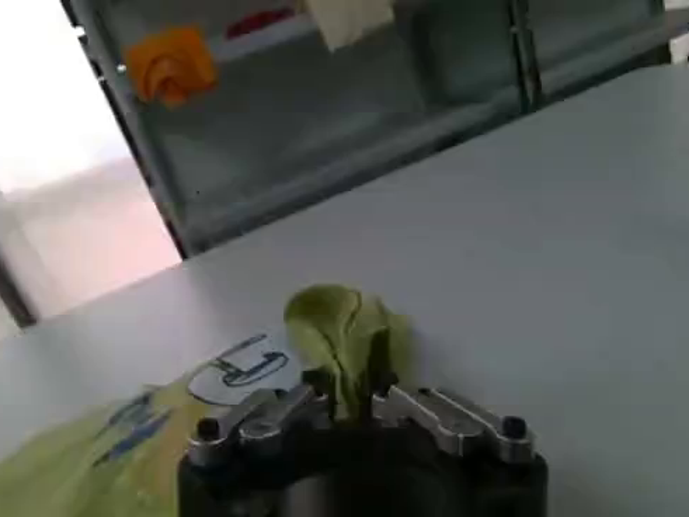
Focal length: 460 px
Operator: From the camera, how far is the point at [324, 101], in millimeters? A rough figure will do. Leave out the unit.
Robot: 1515
Operator: Estimate depth: the point at [91, 336]. Answer in millimeters. A rough figure will do. Leave out the unit.
Robot: 468
Operator: Tell me the distance from the camera to the point at [320, 224]. Answer in millimeters. A rough figure will do. Leave out the unit.
Robot: 562
Operator: Which is further into the scene, the point at [77, 236] or the point at [675, 76]?
Robot: point at [77, 236]
Operator: The point at [225, 287] is how far from the camera, in millimeters? A rough figure will do. Leave out the unit.
Robot: 471
Operator: Quick one: depth of the point at [125, 333], in millimeters? A rough figure will do. Leave out the unit.
Robot: 442
